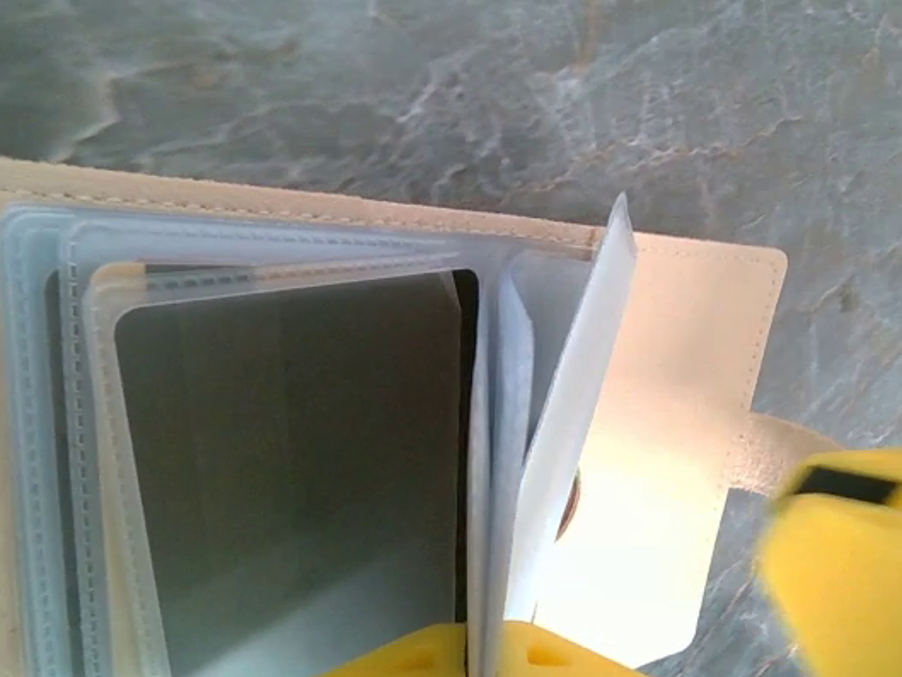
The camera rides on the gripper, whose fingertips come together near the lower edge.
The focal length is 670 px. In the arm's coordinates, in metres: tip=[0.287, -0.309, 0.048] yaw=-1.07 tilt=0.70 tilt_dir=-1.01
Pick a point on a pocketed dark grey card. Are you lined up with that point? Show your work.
Pocketed dark grey card: pixel (292, 461)
Spot straight below the gripper: (361, 557)
Offset right in the image ~ -0.009 m
Offset up in the image ~ 0.022 m
Image right, in the arm's axes = (cos(yaw), sin(yaw)) = (cos(-1.07), sin(-1.07)) = (0.480, -0.877)
Image up, in the arm's axes = (-sin(yaw), cos(yaw)) = (0.877, 0.480)
Move = offset right * image right + offset up * image up = -0.009 * (0.480, -0.877) + 0.022 * (0.877, 0.480) = (0.015, 0.018) m
Target = tip + move = (0.287, -0.309) + (0.015, 0.018) = (0.302, -0.291) m
Length of the move = sqrt(0.015**2 + 0.018**2) = 0.023 m
Lined up (within 0.02 m)? 0.023 >= 0.02, so no
